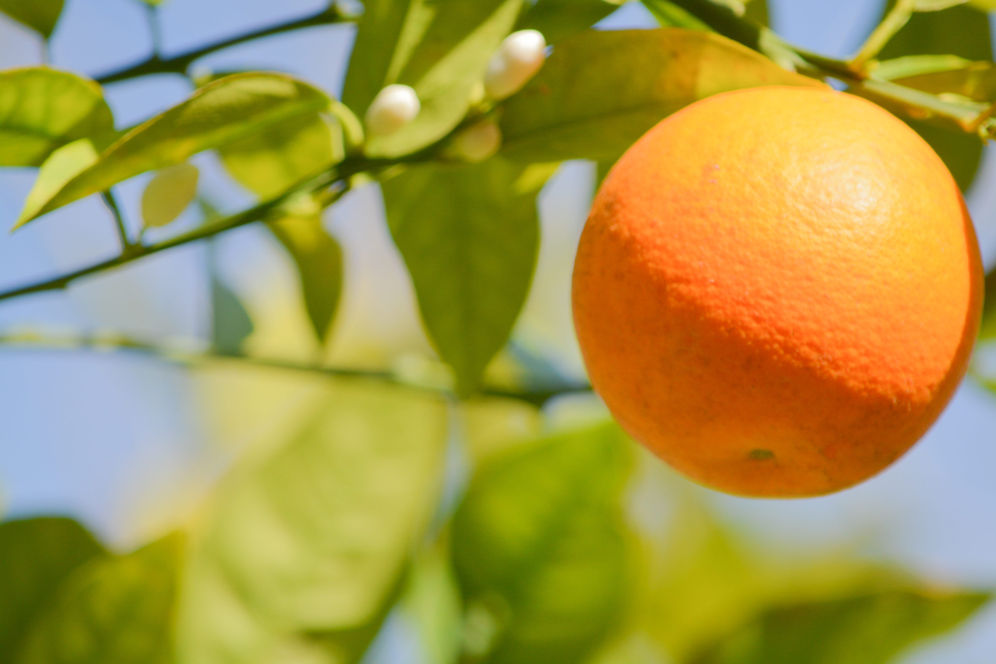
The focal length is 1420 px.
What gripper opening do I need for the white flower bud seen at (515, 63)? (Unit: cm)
My estimate is 0.8 cm.
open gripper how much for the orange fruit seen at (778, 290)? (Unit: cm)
Best guess: 7.0 cm.
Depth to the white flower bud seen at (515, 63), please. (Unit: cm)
The camera is 25.9 cm from the white flower bud seen at (515, 63).
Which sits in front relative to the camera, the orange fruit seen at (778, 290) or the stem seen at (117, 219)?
The orange fruit sits closer.
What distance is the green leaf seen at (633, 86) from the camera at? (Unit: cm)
Close to 27.0 cm.
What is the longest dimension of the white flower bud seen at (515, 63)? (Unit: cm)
Best guess, 1.5 cm.
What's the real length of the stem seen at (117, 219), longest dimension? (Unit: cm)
1.3 cm end to end.
